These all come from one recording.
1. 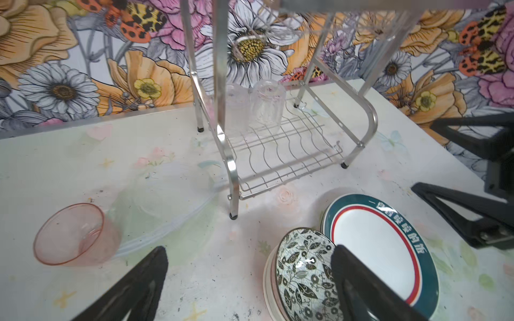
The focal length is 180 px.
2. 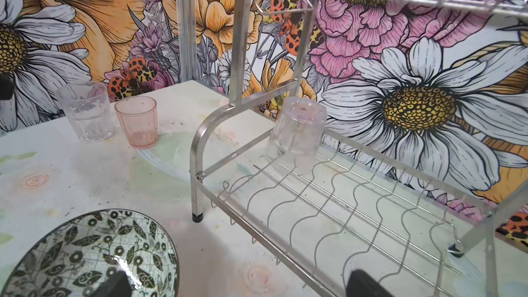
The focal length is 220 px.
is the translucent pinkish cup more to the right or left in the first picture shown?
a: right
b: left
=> b
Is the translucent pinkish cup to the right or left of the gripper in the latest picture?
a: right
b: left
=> b
